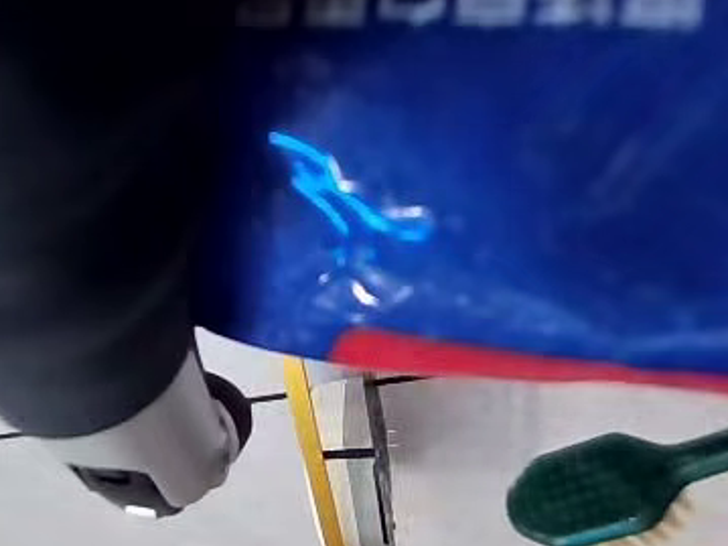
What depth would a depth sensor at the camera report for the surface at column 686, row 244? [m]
About 0.089 m.

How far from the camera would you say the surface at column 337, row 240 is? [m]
About 0.080 m.

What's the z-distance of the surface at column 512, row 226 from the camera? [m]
About 0.089 m.

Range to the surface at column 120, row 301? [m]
About 0.079 m.

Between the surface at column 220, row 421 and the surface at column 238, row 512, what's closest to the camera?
The surface at column 220, row 421.

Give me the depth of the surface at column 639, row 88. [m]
About 0.084 m.

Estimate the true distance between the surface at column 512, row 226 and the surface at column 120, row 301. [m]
About 0.053 m.

